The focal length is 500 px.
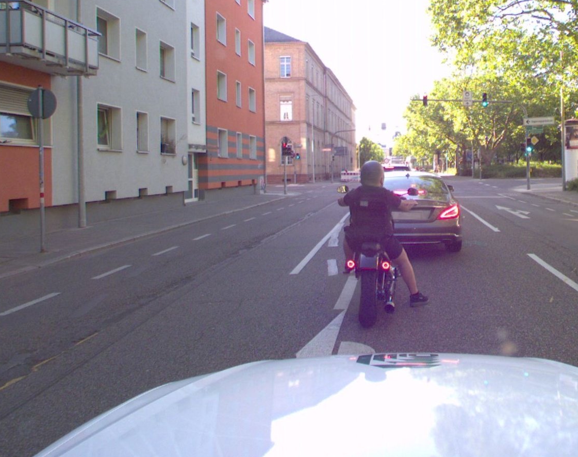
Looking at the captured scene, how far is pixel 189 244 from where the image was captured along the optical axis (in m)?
11.5

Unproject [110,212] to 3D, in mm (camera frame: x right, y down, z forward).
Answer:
(-5160, -580, 16645)

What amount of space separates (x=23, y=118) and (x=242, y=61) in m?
16.0

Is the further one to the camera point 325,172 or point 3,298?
point 325,172

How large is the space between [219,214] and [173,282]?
10817mm

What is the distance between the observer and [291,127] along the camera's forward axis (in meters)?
48.8

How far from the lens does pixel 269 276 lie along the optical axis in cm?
753

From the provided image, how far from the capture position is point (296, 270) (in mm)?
7872

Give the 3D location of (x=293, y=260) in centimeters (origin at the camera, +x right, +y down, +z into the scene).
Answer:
(15, 51, 880)

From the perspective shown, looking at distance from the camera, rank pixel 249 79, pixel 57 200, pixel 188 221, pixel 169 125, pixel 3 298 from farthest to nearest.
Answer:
pixel 249 79, pixel 169 125, pixel 188 221, pixel 57 200, pixel 3 298

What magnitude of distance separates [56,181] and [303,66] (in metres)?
37.5

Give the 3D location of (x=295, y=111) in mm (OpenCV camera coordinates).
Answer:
(891, -11246, 48544)

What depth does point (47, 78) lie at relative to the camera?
43.7 ft

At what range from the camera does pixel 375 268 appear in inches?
188

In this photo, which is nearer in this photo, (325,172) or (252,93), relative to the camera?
(252,93)

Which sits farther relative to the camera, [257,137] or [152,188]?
[257,137]

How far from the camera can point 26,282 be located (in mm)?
8526

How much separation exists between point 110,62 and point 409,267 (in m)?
13.3

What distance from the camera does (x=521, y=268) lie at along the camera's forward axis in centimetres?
696

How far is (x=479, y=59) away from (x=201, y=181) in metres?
14.0

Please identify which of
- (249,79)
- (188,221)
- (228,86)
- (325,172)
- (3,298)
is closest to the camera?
(3,298)

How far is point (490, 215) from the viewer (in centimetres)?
1424

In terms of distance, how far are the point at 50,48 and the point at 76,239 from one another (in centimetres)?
417
